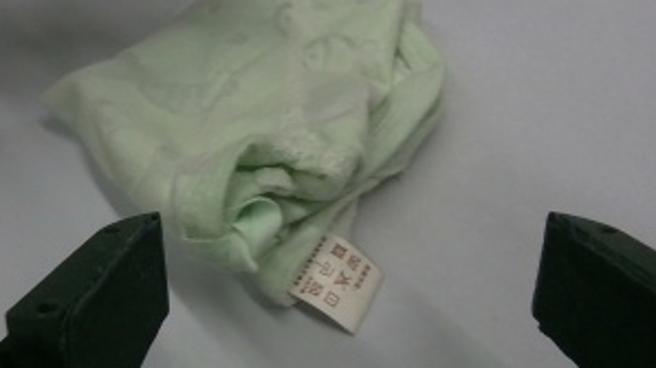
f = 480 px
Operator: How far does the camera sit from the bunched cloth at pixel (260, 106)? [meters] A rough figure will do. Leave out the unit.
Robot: 0.15
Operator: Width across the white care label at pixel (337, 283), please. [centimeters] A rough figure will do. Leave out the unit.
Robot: 2
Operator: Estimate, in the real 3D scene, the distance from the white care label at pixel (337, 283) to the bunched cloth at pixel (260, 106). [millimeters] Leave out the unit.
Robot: 60
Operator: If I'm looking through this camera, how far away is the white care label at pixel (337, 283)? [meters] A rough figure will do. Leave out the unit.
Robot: 0.13
